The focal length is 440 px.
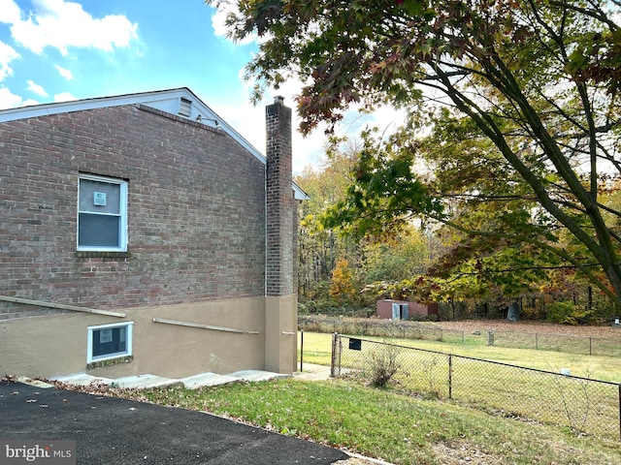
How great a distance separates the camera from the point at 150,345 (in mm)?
9078

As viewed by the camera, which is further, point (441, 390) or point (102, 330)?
point (441, 390)

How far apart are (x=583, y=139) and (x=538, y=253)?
2.29 m

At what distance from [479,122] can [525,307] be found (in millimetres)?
38944

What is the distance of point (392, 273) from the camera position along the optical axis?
42625 millimetres

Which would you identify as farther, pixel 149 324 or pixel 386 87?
pixel 149 324

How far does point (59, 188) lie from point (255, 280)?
5.39 meters

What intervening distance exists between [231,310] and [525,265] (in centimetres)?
688

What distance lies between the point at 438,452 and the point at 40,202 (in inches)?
284

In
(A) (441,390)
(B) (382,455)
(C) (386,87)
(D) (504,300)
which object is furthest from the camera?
(D) (504,300)

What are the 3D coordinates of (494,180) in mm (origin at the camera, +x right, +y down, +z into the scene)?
(3097, -874, 7379)

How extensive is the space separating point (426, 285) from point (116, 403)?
16.1 ft

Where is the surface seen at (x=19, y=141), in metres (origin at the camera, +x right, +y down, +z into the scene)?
(-4.76, -1.48, 7.17)

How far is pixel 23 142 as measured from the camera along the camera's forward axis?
7219mm

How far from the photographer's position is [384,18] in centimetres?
493

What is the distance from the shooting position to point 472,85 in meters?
7.48

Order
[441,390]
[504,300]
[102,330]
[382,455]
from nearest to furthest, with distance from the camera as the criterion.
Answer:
[382,455] < [102,330] < [441,390] < [504,300]

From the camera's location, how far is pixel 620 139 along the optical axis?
22.4ft

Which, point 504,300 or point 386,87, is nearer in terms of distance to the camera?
point 386,87

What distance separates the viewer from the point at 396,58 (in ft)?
12.3

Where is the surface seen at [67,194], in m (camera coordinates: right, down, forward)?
(-4.29, -0.68, 7.73)

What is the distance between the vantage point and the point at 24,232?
23.4 ft

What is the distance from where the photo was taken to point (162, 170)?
9.45 metres
